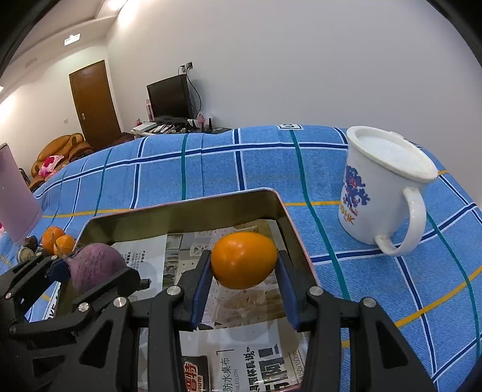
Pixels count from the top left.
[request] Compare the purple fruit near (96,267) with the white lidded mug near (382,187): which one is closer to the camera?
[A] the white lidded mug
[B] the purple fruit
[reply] B
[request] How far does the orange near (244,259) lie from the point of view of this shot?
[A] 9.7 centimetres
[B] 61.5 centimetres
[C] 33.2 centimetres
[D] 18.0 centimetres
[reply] A
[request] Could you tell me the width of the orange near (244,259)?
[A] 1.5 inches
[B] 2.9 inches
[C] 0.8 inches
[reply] A
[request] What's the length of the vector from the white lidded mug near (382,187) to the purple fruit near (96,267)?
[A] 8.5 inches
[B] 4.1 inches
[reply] A
